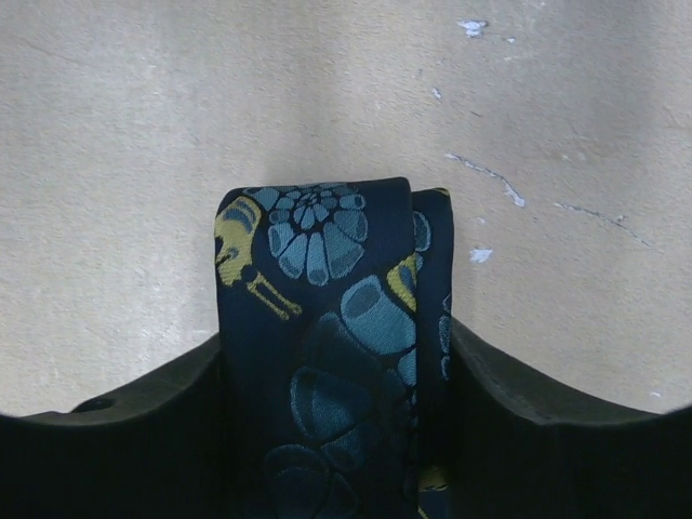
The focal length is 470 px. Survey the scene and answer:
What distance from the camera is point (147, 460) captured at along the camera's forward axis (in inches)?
2.36

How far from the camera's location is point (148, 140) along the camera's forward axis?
0.480 ft

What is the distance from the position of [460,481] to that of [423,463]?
0.034 feet

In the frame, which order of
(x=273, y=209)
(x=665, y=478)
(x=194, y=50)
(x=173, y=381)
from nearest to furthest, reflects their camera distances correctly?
(x=665, y=478)
(x=173, y=381)
(x=273, y=209)
(x=194, y=50)

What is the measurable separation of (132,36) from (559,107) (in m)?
0.13

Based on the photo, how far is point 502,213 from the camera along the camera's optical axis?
152 mm

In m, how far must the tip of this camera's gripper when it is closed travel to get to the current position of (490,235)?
0.05

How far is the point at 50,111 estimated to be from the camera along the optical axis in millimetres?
144

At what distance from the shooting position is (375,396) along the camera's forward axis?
0.10 metres

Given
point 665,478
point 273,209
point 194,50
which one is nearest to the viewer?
point 665,478

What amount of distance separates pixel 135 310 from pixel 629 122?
0.561 feet

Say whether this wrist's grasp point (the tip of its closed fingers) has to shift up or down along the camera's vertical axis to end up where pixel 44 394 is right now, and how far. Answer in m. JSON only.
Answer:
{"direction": "down", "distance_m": 0.027}

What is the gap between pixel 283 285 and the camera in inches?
4.07

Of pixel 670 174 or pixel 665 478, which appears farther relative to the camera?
pixel 670 174

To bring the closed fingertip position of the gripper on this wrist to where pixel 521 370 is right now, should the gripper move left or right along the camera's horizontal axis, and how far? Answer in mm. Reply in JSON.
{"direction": "right", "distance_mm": 35}

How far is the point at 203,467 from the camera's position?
0.08 m

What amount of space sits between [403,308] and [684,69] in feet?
0.42

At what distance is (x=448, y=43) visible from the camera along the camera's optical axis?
146 millimetres

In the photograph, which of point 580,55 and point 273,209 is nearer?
point 273,209

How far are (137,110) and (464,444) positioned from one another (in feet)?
0.43

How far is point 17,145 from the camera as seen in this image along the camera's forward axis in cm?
14.5

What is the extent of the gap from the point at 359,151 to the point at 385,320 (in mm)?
67

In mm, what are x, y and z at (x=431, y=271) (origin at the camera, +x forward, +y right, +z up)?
(107, 20, -3)

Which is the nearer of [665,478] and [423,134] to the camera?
[665,478]

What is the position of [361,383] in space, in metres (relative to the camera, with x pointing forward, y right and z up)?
(0.100, 0.003, -0.027)

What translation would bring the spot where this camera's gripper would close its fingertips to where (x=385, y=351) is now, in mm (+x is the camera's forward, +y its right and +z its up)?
(-49, 9, -2)

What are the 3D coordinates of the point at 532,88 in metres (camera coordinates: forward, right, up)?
(0.148, 0.059, 0.054)
